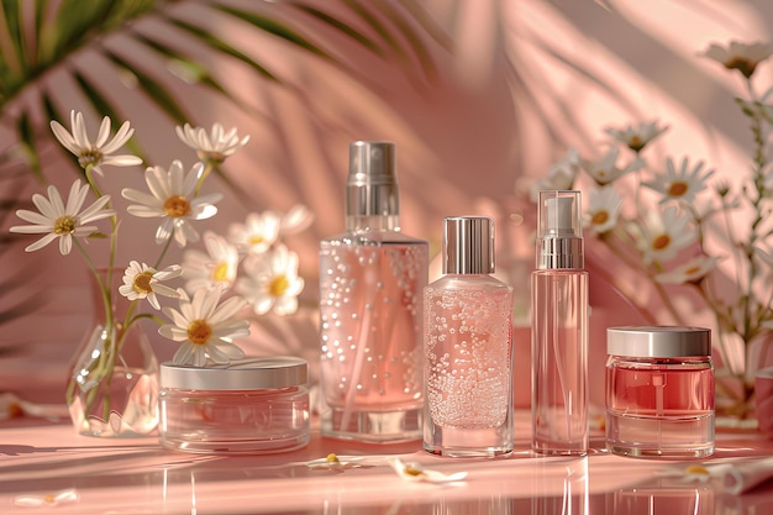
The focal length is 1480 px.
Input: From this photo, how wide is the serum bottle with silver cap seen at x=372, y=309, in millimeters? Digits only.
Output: 49
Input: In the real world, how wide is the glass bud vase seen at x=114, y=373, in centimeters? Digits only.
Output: 4.5
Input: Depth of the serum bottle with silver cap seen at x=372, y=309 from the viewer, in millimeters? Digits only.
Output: 743
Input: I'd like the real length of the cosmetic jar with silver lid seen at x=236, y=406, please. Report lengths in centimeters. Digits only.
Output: 6.9
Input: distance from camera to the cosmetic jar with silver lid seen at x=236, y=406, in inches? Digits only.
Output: 27.5
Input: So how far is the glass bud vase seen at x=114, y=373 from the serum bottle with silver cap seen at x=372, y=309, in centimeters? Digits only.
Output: 13.3
